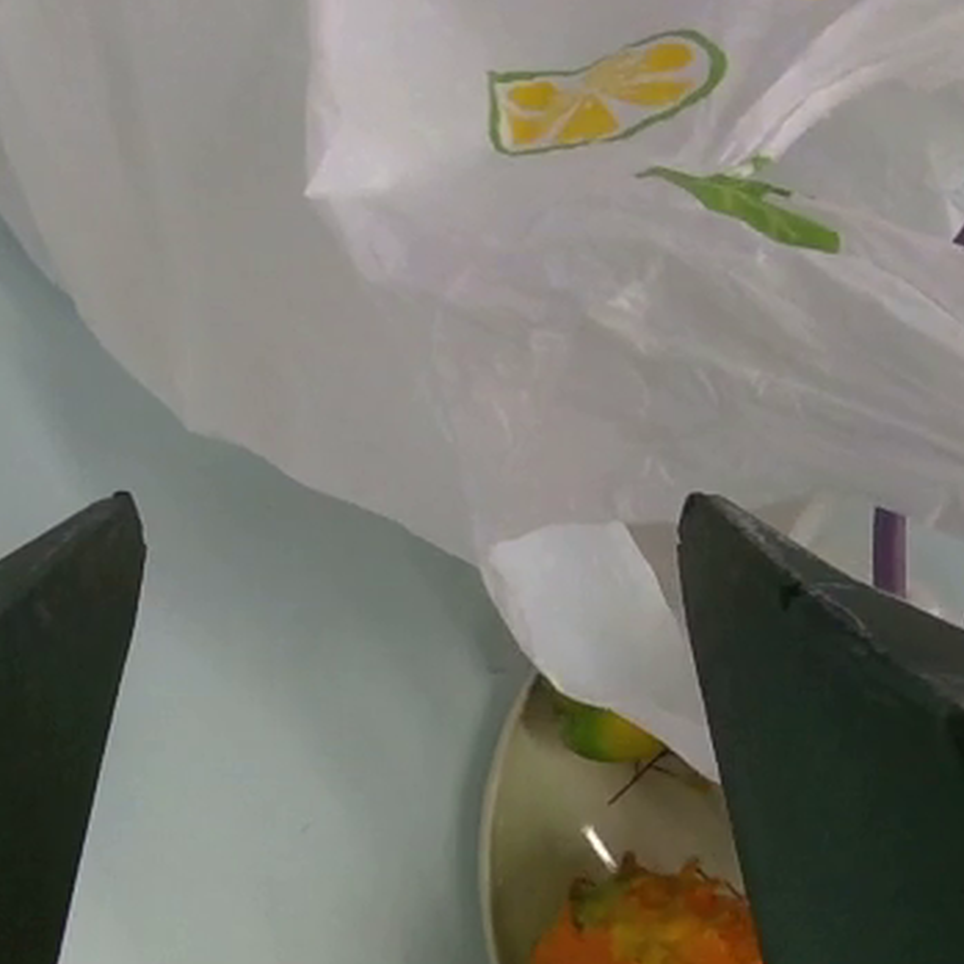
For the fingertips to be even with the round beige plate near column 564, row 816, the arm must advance 4 cm.
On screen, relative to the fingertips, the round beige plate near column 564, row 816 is lower.
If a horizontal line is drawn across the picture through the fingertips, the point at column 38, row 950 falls below it.
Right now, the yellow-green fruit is 27 cm from the gripper tips.
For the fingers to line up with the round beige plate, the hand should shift 5 cm to the right.
